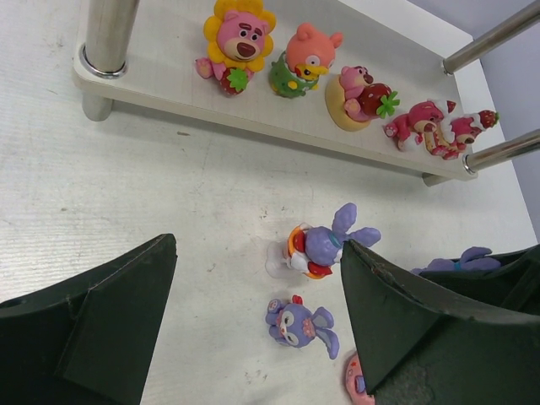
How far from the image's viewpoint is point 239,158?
0.342 meters

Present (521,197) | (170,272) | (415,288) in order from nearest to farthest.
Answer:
(415,288), (170,272), (521,197)

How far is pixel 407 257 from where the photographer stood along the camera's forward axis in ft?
1.435

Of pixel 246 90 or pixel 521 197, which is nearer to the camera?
pixel 246 90

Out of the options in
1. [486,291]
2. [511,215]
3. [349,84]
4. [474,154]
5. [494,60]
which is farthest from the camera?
[494,60]

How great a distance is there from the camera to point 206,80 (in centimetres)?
26.7

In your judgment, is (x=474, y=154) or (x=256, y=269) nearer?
(x=256, y=269)

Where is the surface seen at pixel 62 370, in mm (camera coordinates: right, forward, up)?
(-44, 70, -35)

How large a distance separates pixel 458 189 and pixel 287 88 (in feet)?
1.332

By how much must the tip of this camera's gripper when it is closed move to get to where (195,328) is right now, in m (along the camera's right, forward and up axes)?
(-0.056, 0.126, -0.085)

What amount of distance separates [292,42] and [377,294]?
0.753ft

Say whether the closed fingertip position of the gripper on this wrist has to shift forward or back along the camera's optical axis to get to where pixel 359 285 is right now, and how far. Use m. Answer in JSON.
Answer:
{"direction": "back", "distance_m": 0.032}

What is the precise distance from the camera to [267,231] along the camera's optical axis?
1.105ft

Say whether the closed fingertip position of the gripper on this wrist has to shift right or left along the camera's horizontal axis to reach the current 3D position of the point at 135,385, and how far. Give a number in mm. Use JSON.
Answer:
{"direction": "left", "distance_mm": 38}

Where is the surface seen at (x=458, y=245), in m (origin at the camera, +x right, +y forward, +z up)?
(0.293, 0.507, -0.060)

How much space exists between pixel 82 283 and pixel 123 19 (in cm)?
16.5

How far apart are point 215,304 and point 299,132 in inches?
6.75

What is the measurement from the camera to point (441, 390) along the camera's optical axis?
6.5 centimetres

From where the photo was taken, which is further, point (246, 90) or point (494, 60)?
point (494, 60)

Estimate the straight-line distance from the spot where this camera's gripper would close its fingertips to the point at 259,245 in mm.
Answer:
180

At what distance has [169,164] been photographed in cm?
30.2

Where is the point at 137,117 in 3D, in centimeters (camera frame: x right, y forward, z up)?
(-11.7, 29.8, 8.0)

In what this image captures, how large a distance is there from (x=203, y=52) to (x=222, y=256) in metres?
0.176

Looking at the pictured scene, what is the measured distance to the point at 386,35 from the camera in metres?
0.431

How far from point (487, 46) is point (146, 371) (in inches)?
21.54

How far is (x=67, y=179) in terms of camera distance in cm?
25.6

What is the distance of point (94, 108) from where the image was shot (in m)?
0.262
